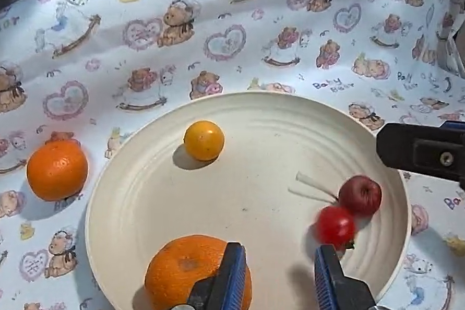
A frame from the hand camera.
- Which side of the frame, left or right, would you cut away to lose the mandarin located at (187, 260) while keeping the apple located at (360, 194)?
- left
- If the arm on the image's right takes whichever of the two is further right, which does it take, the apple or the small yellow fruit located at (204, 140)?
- the apple
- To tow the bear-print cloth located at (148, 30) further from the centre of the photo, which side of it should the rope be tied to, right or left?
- left
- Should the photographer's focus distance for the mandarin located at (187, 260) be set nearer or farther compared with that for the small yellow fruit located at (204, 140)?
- nearer
